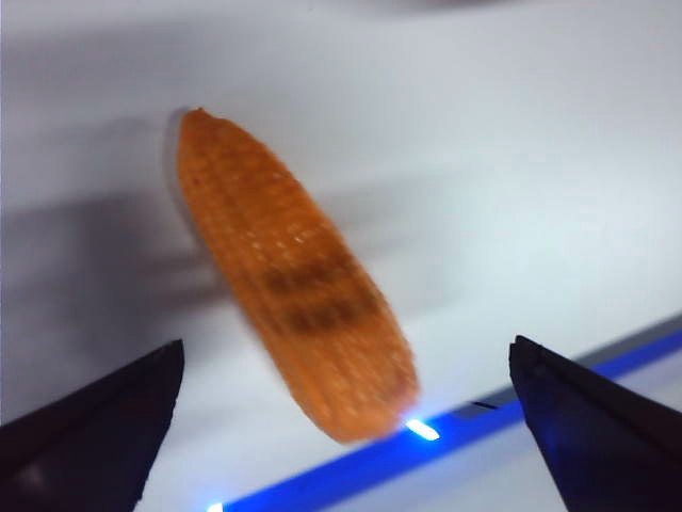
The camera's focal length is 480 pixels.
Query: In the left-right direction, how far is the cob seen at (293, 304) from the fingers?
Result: 1.8 cm to the left
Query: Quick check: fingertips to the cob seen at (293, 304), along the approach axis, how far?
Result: 2.8 cm
